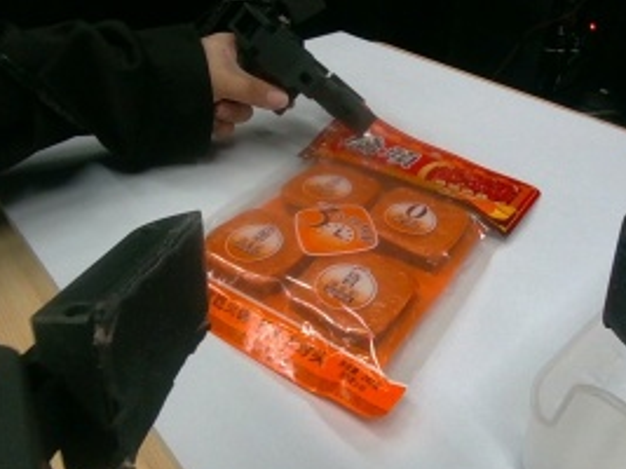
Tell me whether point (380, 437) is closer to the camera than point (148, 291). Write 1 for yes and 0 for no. 0
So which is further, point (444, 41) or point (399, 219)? Point (444, 41)
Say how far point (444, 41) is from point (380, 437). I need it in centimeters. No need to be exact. 181 cm
